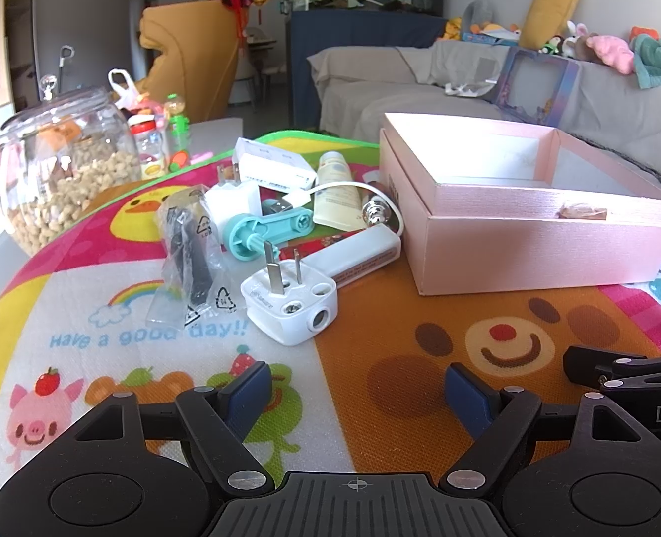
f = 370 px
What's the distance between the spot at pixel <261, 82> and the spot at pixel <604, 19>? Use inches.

Approximately 137.2 in.

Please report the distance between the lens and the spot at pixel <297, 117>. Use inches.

85.8 in from the camera.

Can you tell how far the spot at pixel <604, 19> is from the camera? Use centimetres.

About 86.2 cm.

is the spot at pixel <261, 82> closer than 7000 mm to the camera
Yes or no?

yes

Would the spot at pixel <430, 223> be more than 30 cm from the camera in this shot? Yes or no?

no

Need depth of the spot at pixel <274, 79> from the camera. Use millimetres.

I'd say 3717 mm.

